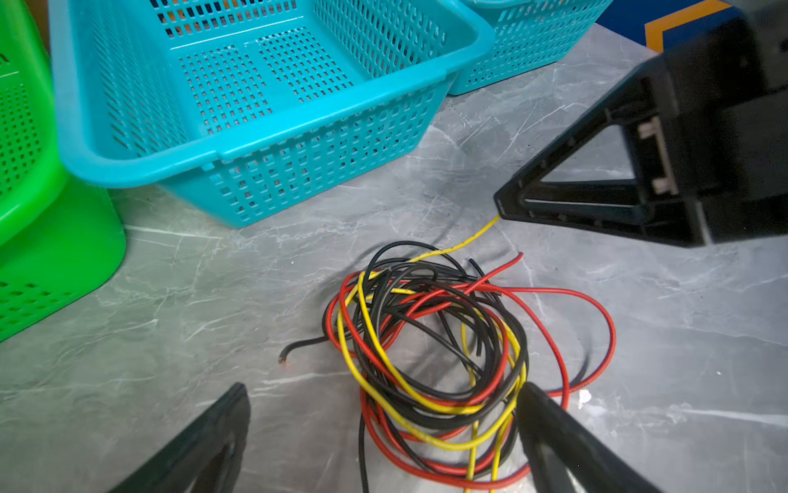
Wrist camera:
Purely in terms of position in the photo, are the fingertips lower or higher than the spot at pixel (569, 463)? Higher
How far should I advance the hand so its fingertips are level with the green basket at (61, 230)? 7.9 cm
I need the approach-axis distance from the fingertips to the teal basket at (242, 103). 27.0 cm
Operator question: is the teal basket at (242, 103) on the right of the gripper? No
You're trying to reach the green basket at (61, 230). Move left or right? Left
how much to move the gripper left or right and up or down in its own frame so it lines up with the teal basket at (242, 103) Left: 15.6 cm and up: 7.8 cm
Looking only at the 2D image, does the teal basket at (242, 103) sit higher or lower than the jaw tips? Higher
